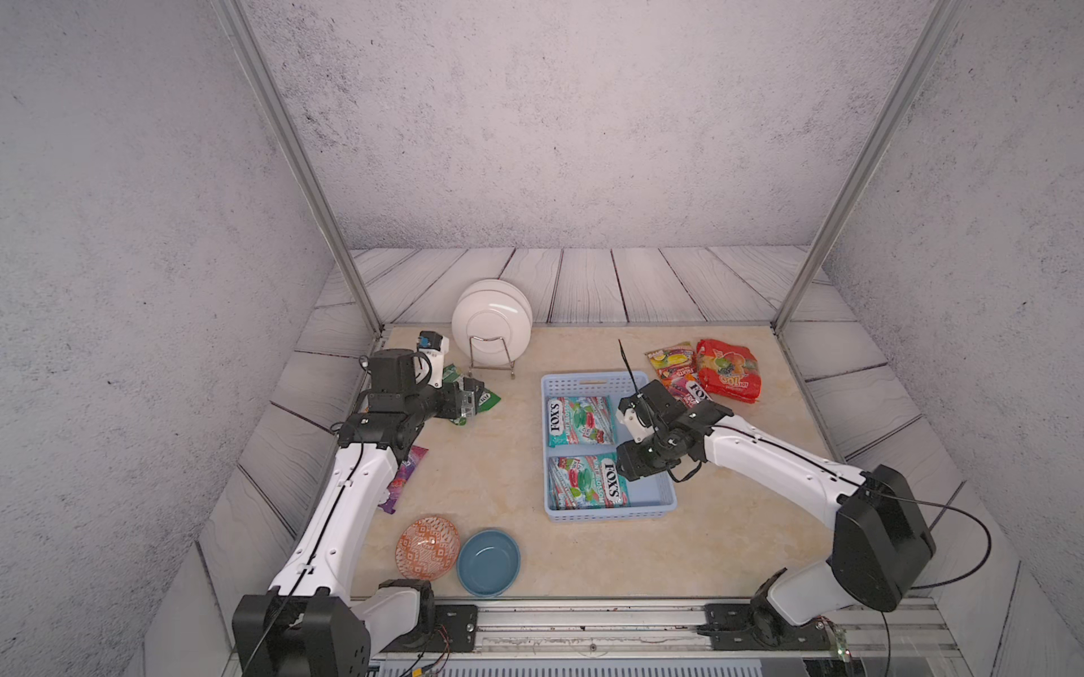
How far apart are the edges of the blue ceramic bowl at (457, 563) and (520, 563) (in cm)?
11.7
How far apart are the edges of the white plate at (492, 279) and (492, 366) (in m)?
0.219
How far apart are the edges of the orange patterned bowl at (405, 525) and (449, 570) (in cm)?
12.0
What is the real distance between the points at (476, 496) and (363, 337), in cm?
60.6
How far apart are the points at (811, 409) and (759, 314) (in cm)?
30.6
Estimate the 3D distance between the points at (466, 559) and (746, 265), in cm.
97.1
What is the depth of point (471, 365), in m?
1.110
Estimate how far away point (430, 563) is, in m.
0.815
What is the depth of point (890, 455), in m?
0.869
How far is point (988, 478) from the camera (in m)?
0.674
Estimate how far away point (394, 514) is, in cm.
88.4
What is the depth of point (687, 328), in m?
1.233
